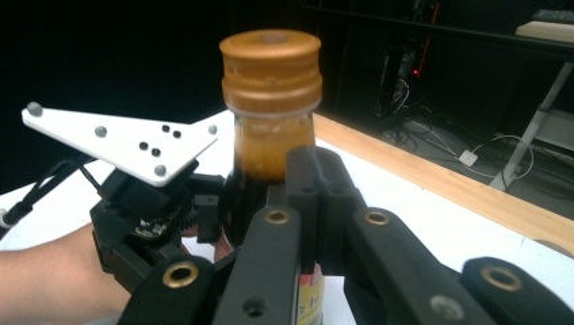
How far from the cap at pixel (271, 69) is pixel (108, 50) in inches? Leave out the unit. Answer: 36.5
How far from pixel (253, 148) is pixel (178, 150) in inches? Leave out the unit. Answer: 2.3
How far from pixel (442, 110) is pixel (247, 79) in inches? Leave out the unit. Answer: 76.0
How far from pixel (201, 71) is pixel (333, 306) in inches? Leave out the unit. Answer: 38.1
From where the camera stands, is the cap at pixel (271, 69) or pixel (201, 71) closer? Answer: cap at pixel (271, 69)
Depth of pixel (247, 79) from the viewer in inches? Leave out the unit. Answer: 4.1
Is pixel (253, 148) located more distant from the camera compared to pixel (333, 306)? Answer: No
